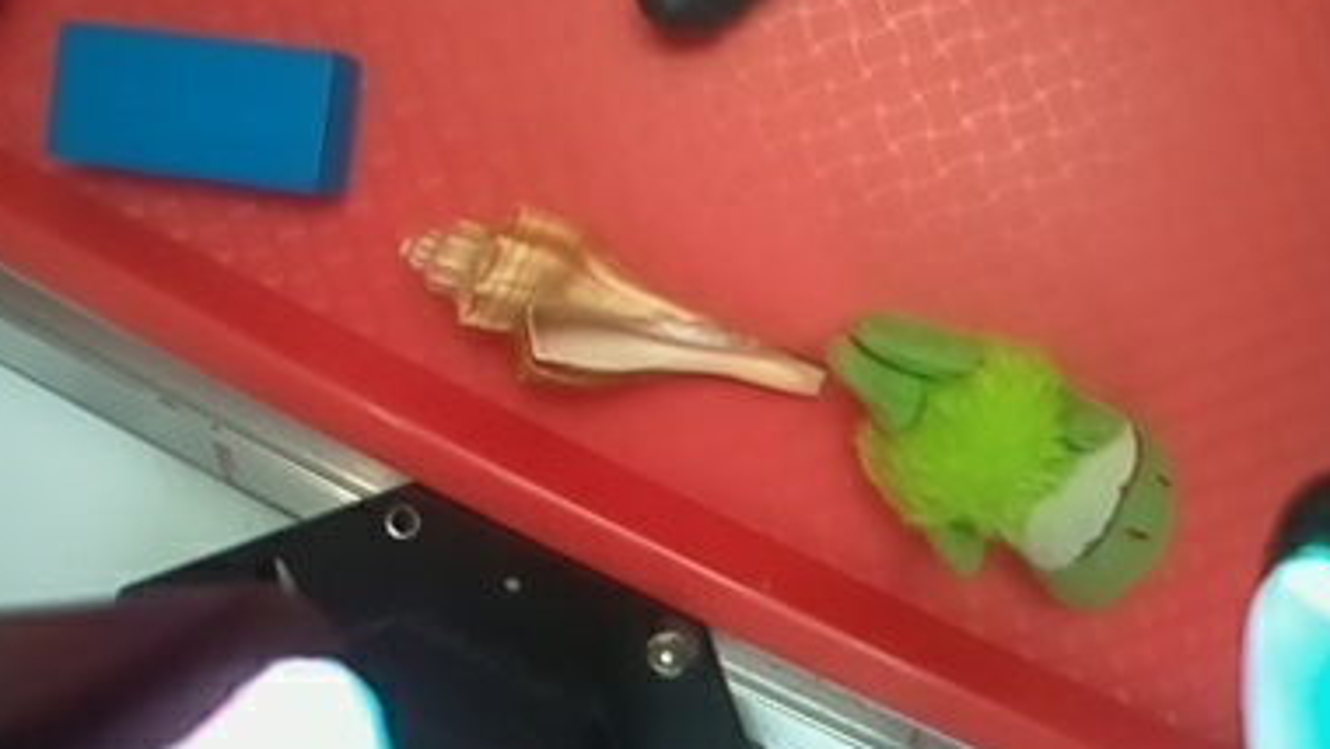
What's the 3D distance the green animal seen at column 1009, row 449 to the seashell seen at column 596, row 306?
Answer: ~7.9 cm
Judging by the image, how wide do you think the green animal is?
Answer: ~3.9 cm
Estimate the blue block's real width, not how big it looks in the image.
Answer: ~2.9 cm
what length is the blue block
Answer: ~6.1 cm
